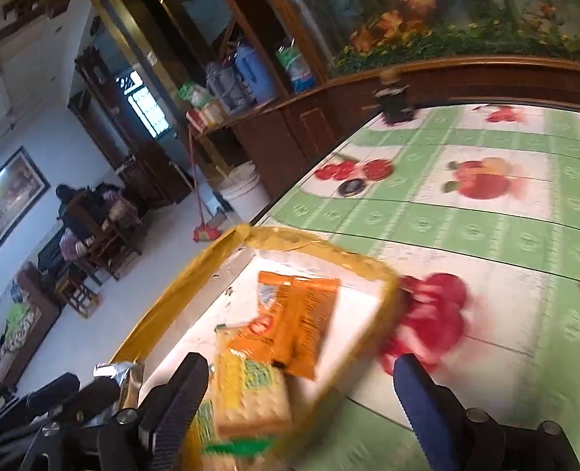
(1) Give the pixel coordinates of an orange snack packet. Format: JSON
Solution: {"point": [301, 312]}
